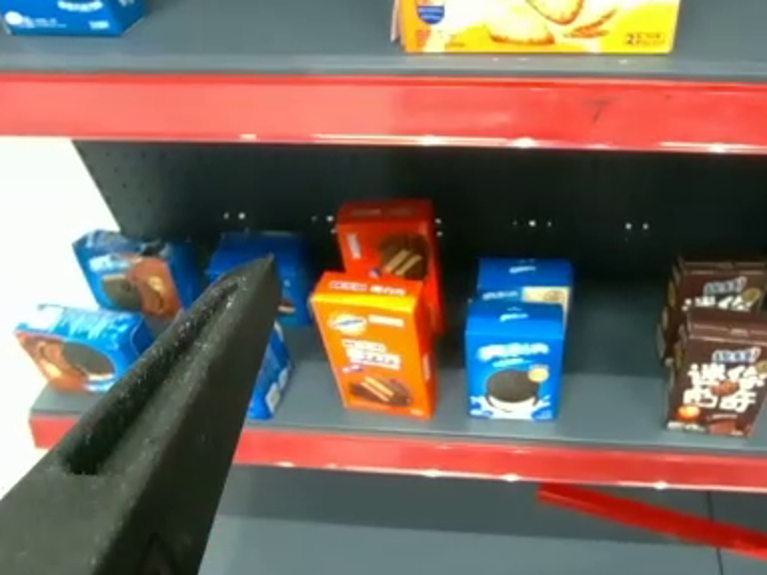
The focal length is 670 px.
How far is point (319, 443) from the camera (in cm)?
72.5
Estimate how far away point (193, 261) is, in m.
0.81
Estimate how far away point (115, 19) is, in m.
0.45
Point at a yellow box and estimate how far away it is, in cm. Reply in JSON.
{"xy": [485, 3], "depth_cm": 39.9}
